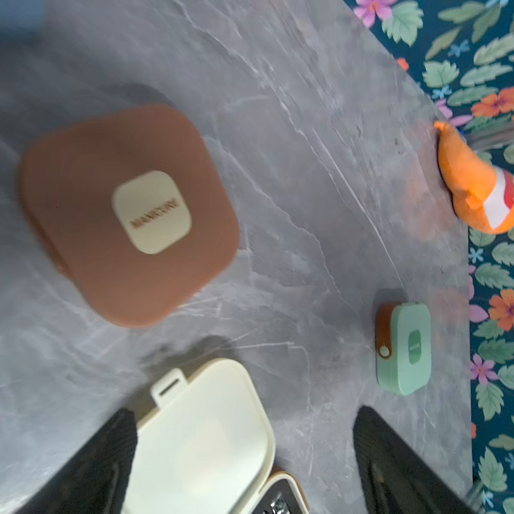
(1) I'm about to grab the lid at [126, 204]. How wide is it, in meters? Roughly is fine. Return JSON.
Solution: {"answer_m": 0.10}
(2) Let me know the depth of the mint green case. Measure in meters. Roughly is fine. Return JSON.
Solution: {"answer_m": 0.36}
